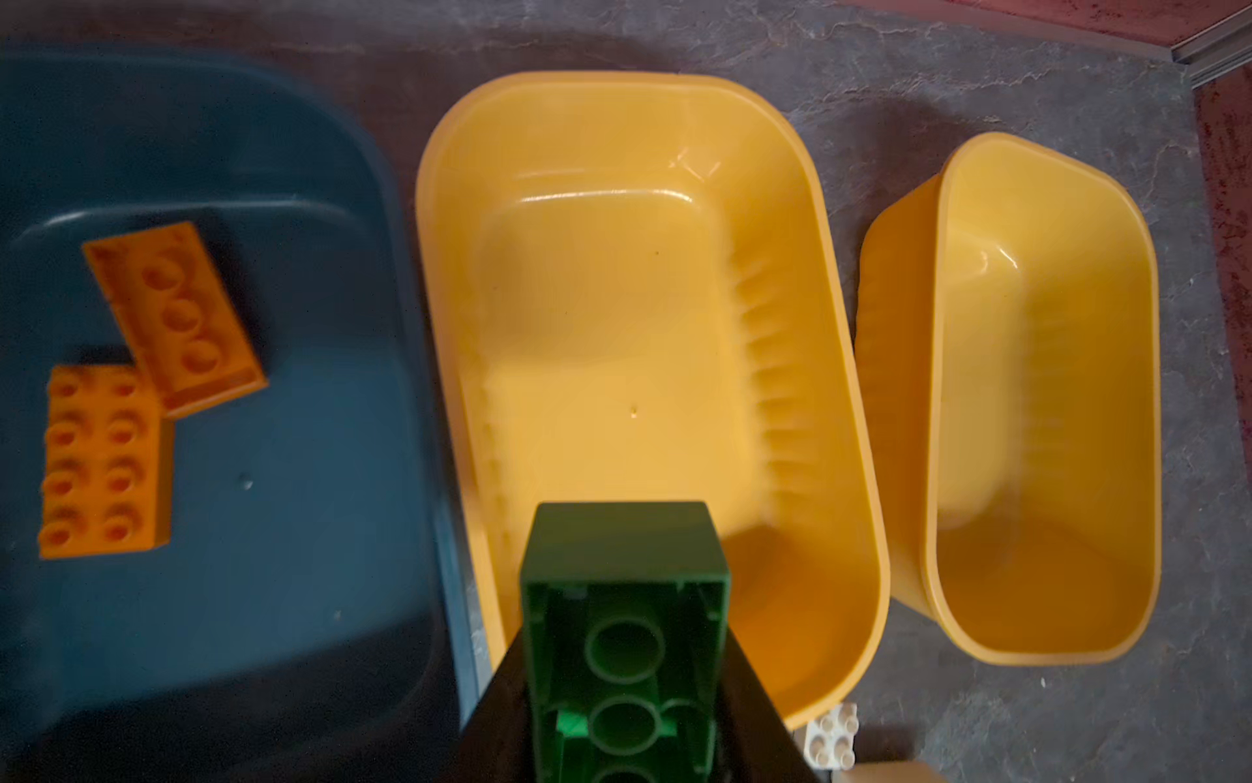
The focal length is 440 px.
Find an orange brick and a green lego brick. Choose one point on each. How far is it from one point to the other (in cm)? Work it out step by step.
Orange brick: pixel (154, 267), depth ~ 16.5 cm
Green lego brick: pixel (623, 566), depth ~ 6.6 cm
Offset across the image ~ 18.9 cm
Depth offset = 16.5 - 6.6 = 9.9 cm
Straight-line distance = sqrt(offset across the image**2 + depth offset**2) = sqrt(18.9**2 + 9.9**2) = 21.3 cm
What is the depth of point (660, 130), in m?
0.195
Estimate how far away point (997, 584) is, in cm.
27.7
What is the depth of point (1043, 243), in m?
0.284
